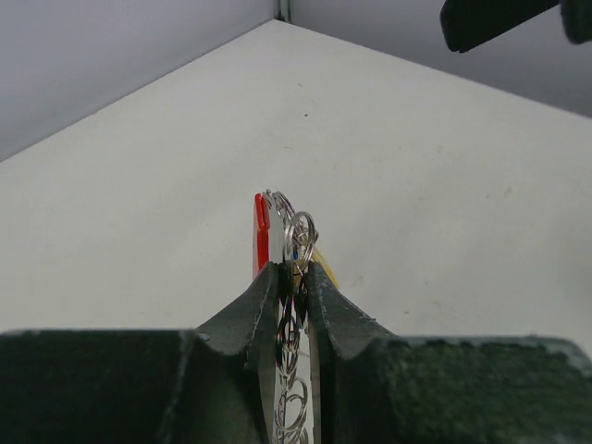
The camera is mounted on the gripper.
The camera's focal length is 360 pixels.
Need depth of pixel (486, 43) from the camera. about 21.9 inches
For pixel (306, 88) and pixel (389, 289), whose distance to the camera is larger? pixel (306, 88)
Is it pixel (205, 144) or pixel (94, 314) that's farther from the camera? pixel (205, 144)
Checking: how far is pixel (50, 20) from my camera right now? about 18.3 inches
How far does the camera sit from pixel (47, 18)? about 18.1 inches
